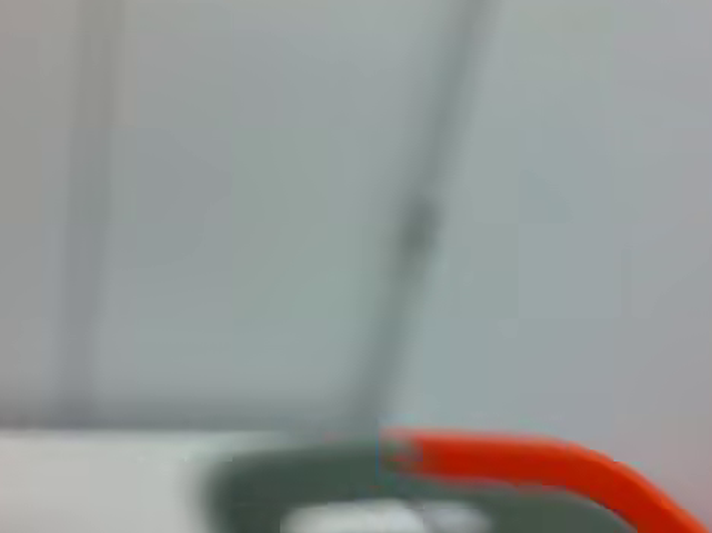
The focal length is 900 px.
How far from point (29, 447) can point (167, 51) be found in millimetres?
301

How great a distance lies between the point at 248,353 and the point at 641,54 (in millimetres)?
406

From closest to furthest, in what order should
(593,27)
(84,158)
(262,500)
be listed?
(262,500), (593,27), (84,158)

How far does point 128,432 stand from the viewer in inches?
27.75

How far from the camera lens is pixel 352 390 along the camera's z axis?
79.5cm

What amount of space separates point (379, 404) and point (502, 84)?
289mm

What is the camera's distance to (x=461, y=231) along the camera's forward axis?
0.646m

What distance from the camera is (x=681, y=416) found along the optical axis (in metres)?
0.488

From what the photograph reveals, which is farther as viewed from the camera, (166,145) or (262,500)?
(166,145)

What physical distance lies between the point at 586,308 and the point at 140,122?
329 mm

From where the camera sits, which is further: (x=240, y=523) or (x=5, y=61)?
(x=5, y=61)

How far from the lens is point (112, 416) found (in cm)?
72.3

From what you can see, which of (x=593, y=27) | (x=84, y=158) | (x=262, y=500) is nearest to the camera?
(x=262, y=500)

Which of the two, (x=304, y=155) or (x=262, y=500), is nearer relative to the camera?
(x=262, y=500)

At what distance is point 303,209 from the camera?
72.1cm

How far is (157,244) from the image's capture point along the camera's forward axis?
691 mm

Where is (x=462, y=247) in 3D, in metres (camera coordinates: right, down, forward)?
(0.076, -0.013, 0.645)

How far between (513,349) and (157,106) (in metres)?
0.298

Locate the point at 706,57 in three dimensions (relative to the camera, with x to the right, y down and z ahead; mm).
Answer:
(183, -109, 484)

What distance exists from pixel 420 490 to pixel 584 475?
0.085m

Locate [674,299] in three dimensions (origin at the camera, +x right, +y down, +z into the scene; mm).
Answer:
(171, 18, 493)

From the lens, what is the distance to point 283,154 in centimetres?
69.0

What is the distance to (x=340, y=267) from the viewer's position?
2.494 feet
